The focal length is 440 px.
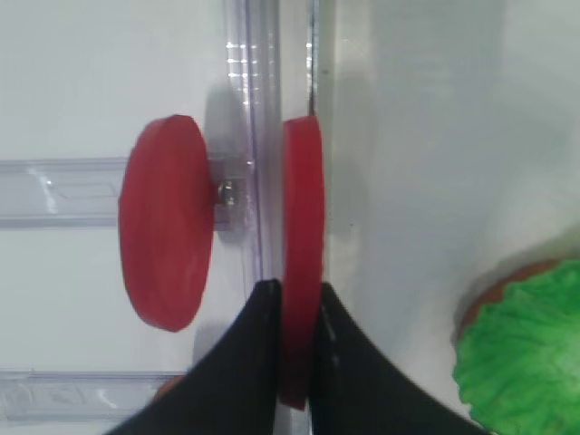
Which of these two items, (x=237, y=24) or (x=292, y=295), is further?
(x=237, y=24)

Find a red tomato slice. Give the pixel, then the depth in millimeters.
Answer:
(303, 227), 89 millimeters

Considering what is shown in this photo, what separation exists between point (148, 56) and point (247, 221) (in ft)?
0.28

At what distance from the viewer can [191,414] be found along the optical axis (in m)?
0.06

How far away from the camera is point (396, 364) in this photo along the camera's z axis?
0.24m

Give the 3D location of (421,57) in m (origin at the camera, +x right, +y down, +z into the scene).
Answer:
(0.054, -0.058, 0.184)

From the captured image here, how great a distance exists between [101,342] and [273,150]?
148 mm

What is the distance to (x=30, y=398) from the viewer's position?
0.874 ft

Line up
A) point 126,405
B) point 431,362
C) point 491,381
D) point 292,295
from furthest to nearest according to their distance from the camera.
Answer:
point 126,405 → point 431,362 → point 491,381 → point 292,295

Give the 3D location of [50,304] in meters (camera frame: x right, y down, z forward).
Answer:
(-0.130, 0.058, 0.242)

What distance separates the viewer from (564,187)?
201mm

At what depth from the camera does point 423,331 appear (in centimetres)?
23.6

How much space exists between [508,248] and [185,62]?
0.17 meters

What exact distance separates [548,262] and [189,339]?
186 millimetres

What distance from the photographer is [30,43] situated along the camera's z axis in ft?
0.63

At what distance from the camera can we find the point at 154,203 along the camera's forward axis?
0.447 feet

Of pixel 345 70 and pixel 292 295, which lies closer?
pixel 292 295

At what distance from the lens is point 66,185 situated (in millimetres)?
216
